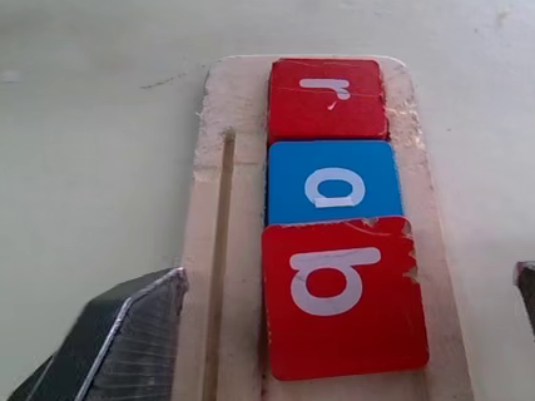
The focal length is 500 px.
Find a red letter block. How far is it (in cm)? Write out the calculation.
Location: (343, 305)
Edges: (266, 304), (418, 290)
Span in pixels = sqrt((418 - 266)^2 + (304 - 290)^2) = 153 px
Physical span ≈ 3.1 cm
Depth = focal length * physical span / span in pixels = 500 * 3.1 / 153 = 10.1 cm
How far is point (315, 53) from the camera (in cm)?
16.0
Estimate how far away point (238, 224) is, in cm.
11.9
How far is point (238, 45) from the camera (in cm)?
16.1
